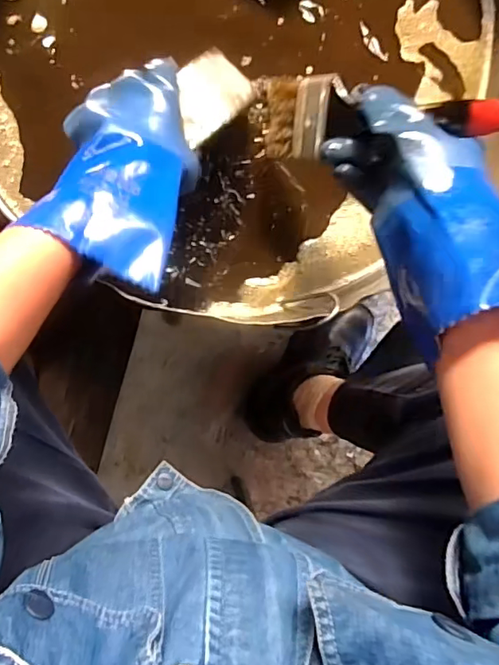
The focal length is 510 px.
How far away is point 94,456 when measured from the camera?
85.1cm

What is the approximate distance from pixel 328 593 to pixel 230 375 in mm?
650

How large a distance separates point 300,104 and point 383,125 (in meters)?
0.099

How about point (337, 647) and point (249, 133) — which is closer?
point (337, 647)

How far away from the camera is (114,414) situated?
2.748 ft

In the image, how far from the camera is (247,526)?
15.47 inches

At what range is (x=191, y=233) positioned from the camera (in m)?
0.554

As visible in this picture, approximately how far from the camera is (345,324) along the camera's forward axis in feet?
2.927

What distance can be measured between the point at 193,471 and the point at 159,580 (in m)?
0.617

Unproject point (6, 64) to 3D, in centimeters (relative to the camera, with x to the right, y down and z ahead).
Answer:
(-25.0, -27.6, 46.6)

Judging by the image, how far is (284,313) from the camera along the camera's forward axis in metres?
0.592

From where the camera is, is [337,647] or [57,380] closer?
[337,647]

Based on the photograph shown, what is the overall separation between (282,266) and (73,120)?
0.896ft

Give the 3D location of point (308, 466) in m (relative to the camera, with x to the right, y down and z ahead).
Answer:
(0.078, 0.230, 0.964)

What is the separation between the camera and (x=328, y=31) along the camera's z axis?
0.575 m

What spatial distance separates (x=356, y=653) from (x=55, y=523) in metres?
0.249

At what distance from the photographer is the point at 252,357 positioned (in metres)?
0.903

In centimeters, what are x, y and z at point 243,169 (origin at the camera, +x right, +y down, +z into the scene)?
(-1.8, -18.0, 56.8)

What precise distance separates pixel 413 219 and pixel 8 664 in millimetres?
358

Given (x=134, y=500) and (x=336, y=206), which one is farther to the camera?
(x=336, y=206)

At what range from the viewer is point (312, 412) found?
77.6cm

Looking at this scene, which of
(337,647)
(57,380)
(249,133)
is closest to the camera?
(337,647)

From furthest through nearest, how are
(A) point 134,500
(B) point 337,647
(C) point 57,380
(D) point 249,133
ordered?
(C) point 57,380, (D) point 249,133, (A) point 134,500, (B) point 337,647
